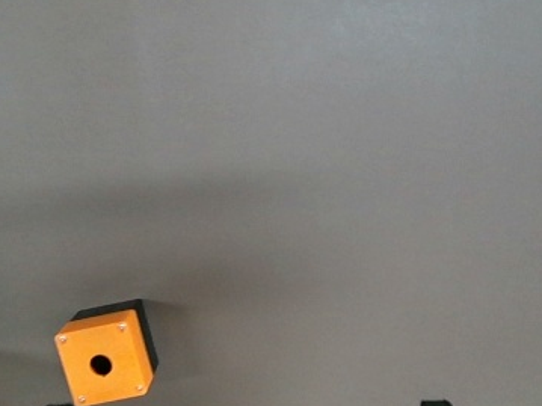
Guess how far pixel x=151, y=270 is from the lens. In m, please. That's 0.608 m.
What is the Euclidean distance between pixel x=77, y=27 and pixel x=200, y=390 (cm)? Close to 39.2 cm.
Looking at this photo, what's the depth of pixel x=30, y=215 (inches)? Its depth is about 23.6 in.
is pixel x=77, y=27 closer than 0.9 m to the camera Yes
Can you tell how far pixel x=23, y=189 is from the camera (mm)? It's roughly 593 mm from the lens.
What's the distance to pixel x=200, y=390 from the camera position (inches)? Maybe 24.9 in.
